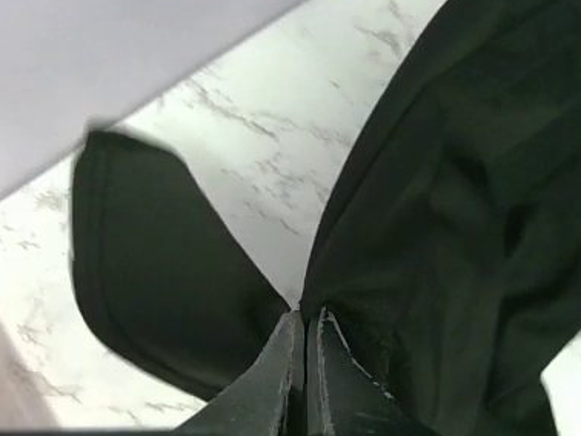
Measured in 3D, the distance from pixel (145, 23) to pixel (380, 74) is 8 inches.
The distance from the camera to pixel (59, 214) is 21 inches.
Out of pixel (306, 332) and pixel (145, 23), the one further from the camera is pixel (145, 23).
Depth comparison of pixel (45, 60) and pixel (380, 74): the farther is pixel (380, 74).
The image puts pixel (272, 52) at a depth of 23 inches.
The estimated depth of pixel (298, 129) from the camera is 22 inches.
